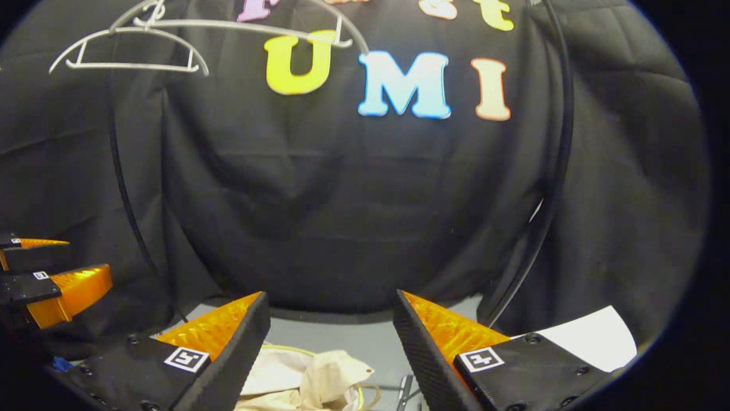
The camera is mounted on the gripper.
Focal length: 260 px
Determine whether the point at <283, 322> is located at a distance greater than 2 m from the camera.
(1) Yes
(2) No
2

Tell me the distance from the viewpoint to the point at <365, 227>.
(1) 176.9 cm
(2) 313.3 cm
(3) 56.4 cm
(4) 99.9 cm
4

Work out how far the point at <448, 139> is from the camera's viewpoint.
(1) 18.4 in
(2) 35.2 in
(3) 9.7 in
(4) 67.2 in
2

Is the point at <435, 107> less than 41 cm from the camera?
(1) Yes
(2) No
2

